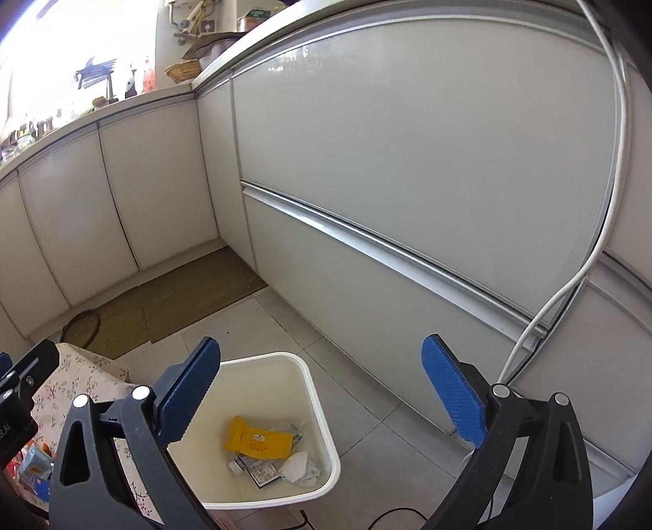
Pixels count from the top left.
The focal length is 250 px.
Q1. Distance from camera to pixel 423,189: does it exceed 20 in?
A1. no

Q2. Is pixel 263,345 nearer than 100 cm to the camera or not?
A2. yes

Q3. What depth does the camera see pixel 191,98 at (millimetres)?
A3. 686 mm

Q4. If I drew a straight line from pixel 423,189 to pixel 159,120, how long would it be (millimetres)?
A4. 928 mm

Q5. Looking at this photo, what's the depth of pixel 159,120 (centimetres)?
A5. 65.0 cm

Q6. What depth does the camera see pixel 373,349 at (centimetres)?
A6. 45.6 cm

